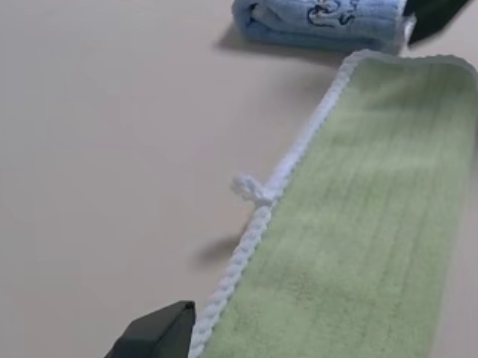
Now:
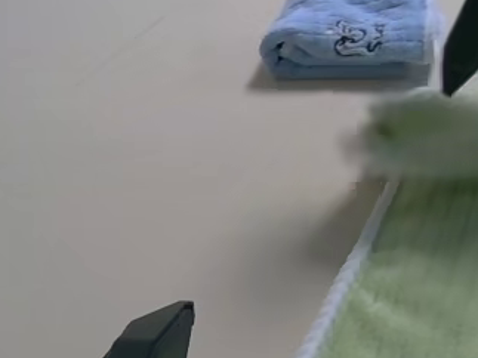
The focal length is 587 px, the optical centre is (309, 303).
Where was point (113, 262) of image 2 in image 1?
[57, 204]
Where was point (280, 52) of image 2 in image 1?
[252, 13]
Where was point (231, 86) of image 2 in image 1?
[199, 43]
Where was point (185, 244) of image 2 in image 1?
[133, 194]
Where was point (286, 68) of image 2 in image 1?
[257, 31]
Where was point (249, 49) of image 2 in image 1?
[222, 7]
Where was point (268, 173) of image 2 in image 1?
[226, 133]
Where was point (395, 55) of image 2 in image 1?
[367, 31]
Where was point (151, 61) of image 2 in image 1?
[120, 6]
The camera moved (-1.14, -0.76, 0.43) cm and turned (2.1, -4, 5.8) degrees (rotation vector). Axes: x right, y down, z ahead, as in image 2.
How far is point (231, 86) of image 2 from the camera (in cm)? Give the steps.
Same point in image 1: (199, 43)
Lens distortion: small
With the camera's turn undone = (199, 43) rotated by (-2.1, 4, -5.8) degrees = (218, 81)
Shift in x = 218 - 231 = -13 px
Pixels from centre = 218 - 309 = -91 px
Depth = (focal length * move right - pixels from centre * move ahead) / shift = (587 * (-1.14) - (-91) * 0.43) / (-13) = (-669.18 - (-39.13)) / (-13) = -630.05 / (-13) = 48.5 cm
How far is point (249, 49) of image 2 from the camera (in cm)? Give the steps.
Same point in image 1: (222, 7)
Lens distortion: small
With the camera's turn undone = (222, 7) rotated by (-2.1, 4, -5.8) degrees = (237, 44)
Shift in x = 237 - 249 = -12 px
Pixels from centre = 237 - 309 = -72 px
Depth = (focal length * move right - pixels from centre * move ahead) / shift = (587 * (-1.14) - (-72) * 0.43) / (-12) = (-669.18 - (-30.96)) / (-12) = -638.22 / (-12) = 53.2 cm
